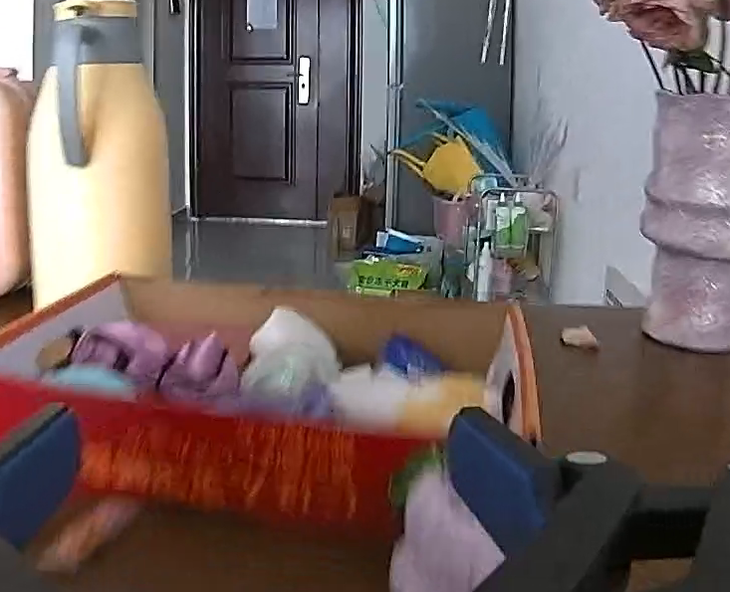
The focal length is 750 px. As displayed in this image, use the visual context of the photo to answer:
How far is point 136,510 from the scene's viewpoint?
38.1 centimetres

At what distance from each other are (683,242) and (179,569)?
0.53m

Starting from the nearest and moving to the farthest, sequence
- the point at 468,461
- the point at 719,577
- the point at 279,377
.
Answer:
the point at 719,577 < the point at 468,461 < the point at 279,377

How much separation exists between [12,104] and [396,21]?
2.69 m

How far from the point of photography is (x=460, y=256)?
262.1 centimetres

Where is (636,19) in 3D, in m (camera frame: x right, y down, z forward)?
(0.211, -0.202, 0.506)

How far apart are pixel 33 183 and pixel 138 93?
0.13 m

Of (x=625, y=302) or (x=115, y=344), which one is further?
(x=625, y=302)

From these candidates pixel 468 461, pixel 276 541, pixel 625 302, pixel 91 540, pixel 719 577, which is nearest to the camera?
pixel 719 577

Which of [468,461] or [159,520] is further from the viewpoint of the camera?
[159,520]

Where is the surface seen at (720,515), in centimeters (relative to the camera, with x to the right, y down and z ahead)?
(4.6, 2.8, 8.4)

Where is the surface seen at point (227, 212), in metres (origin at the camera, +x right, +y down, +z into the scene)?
(-0.961, -0.584, 5.125)

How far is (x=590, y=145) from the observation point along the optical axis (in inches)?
76.07

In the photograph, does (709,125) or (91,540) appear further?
(709,125)

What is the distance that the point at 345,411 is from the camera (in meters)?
0.43

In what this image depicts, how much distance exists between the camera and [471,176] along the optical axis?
2.74 meters

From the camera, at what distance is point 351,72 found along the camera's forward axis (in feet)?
15.83

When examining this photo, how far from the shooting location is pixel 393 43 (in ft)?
10.30

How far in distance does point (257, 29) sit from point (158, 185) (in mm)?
4458

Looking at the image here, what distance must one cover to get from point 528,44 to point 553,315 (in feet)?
7.55

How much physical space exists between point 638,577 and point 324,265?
12.144 ft

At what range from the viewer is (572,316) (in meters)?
0.77

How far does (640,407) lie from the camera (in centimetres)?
55.0
